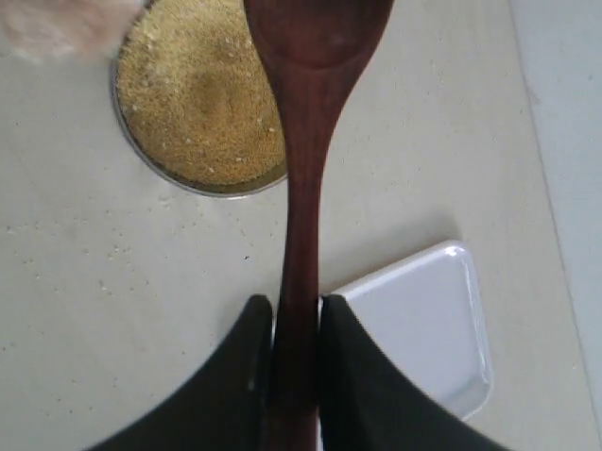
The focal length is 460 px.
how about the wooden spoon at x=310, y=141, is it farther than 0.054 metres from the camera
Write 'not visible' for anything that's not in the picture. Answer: yep
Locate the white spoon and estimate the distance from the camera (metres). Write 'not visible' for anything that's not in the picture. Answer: not visible
